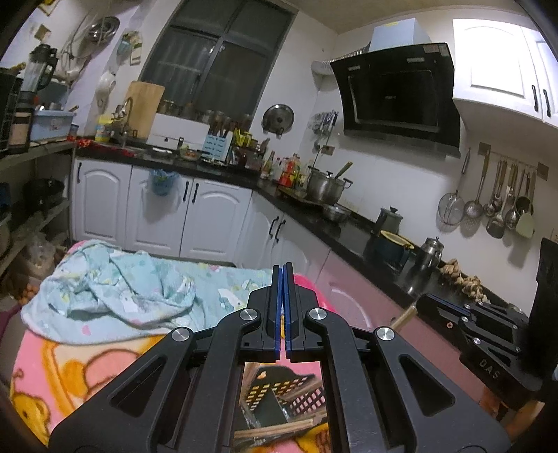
How far off is pixel 437,222 from whoever took this picture? 876 mm
need distance pixel 310,220 to pixel 336,155 949 mm
Answer this for the image: pixel 124,150 closer to the camera than pixel 135,105? Return a boolean. True
Not the pixel distance, the real one: how far is pixel 271,307 from pixel 410,158? 1301 mm
So how far away from us is pixel 310,220 in this picture? 891 mm
Distance from camera: which is greater, pixel 410,158 or pixel 336,155? Pixel 336,155
Pixel 135,105 from pixel 437,222, distance? 2188 mm
